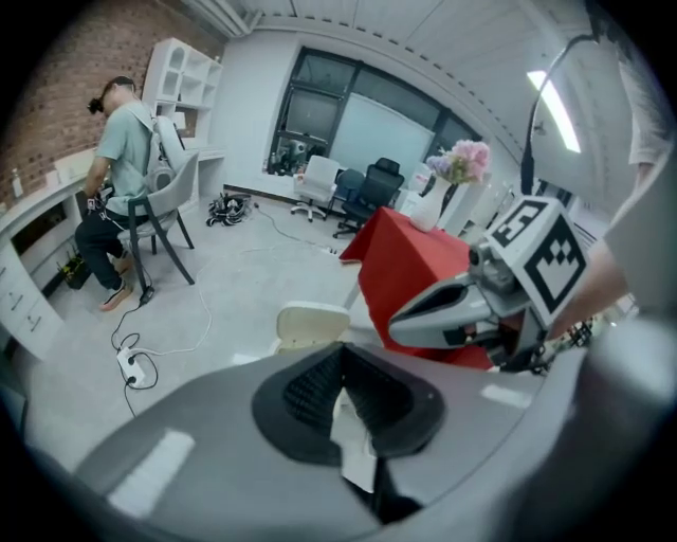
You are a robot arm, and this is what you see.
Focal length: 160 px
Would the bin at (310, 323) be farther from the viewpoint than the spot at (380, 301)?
no
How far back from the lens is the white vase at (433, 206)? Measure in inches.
about 20.2 inches
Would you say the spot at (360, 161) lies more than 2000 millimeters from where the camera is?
yes
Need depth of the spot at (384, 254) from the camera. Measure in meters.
about 0.523 meters
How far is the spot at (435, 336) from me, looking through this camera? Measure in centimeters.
about 12.5 centimeters
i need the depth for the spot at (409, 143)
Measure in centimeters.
about 232.7 centimeters
